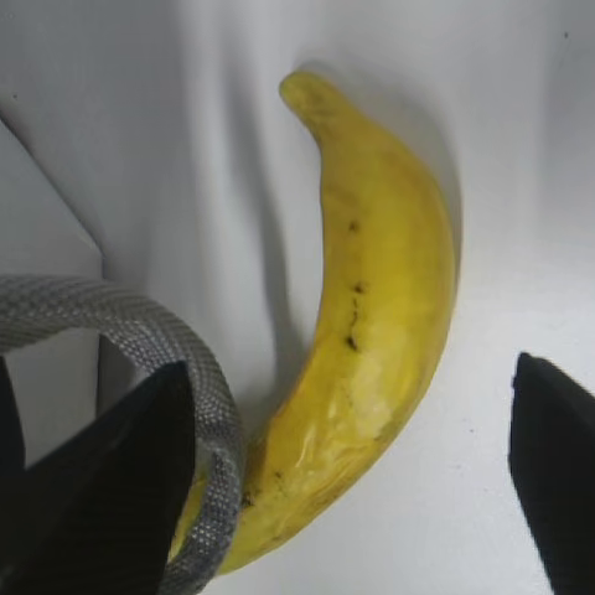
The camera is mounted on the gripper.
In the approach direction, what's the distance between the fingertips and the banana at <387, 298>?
Depth-wise, along the approach, the banana at <387, 298> lies in front of the fingers by 4.6cm.
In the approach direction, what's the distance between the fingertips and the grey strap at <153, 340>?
Depth-wise, along the approach, the grey strap at <153, 340> lies in front of the fingers by 2.8cm.
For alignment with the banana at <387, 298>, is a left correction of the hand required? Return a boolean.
false
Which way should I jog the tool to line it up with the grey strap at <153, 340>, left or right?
Aligning the TCP with the grey strap at <153, 340> requires a shift to the left.
